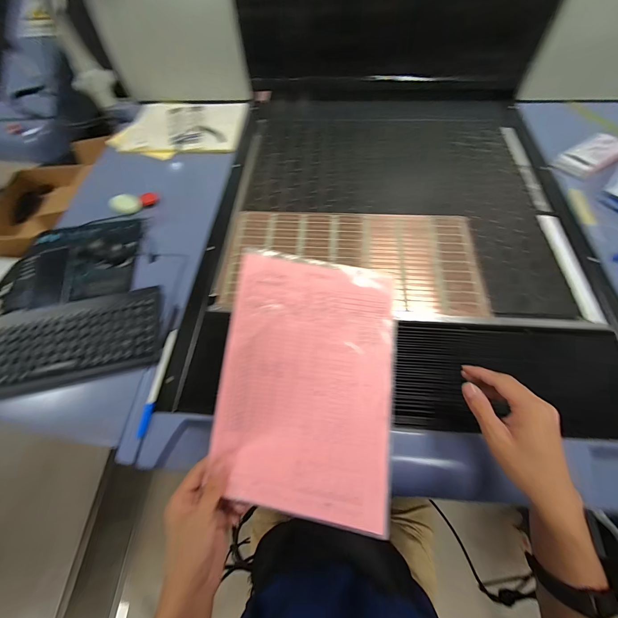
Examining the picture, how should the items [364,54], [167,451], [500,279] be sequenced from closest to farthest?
[167,451], [500,279], [364,54]

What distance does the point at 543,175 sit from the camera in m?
0.666

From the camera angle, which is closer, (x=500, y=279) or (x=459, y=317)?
(x=459, y=317)

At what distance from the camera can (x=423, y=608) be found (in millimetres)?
469

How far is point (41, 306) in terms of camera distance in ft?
1.696

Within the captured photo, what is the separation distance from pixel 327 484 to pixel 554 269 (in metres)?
0.577

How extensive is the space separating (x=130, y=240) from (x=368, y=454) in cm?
63.5

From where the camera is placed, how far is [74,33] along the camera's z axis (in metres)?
0.774

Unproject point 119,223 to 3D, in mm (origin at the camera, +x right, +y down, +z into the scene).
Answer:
(-438, -198, 655)

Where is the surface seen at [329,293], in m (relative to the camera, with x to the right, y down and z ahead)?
(0.028, -0.022, 0.388)

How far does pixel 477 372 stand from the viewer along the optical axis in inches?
13.73

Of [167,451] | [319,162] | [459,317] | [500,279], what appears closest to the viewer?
[167,451]

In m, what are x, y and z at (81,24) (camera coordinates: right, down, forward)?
(-0.620, -0.776, 0.773)

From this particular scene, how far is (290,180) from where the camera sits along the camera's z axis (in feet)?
2.320

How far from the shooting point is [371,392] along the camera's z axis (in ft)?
1.136

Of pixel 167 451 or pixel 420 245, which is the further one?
pixel 420 245

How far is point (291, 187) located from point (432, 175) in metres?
0.347

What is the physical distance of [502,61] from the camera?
45.06 inches

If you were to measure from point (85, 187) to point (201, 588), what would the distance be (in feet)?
2.901

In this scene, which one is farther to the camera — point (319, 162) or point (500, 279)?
point (319, 162)

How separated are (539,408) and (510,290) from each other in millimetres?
336

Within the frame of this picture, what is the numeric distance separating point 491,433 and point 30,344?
27.30 inches

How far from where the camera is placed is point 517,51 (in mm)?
1099
